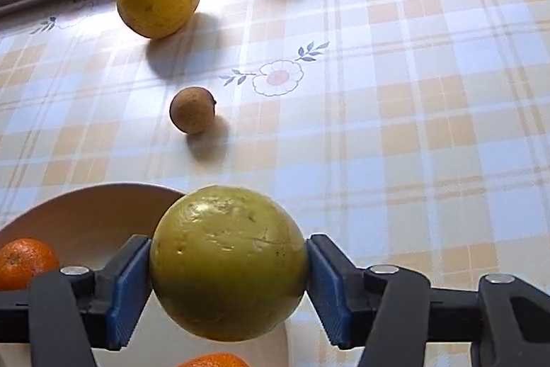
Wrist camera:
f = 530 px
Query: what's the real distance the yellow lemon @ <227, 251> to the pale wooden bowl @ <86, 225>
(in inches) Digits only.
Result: 6.8
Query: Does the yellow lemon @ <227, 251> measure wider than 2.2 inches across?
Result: No.
